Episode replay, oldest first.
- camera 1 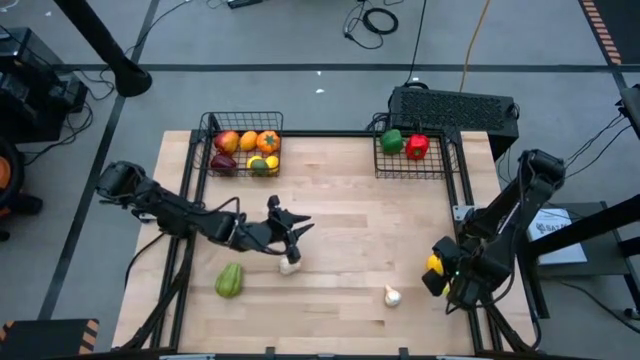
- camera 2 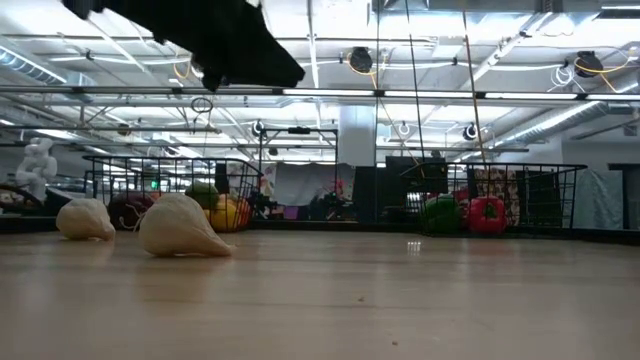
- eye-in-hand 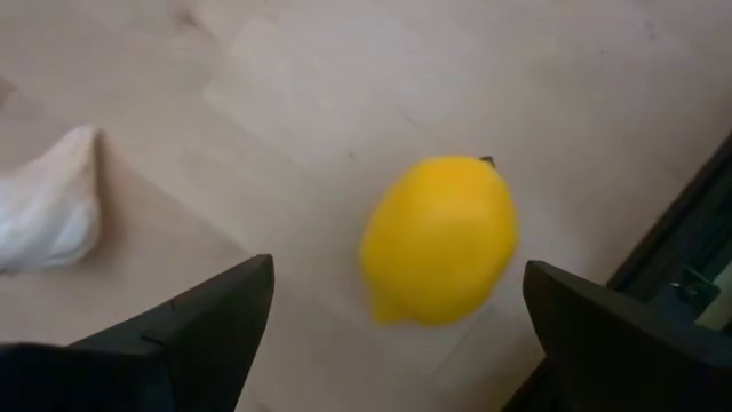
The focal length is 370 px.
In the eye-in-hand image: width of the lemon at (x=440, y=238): 5.8 cm
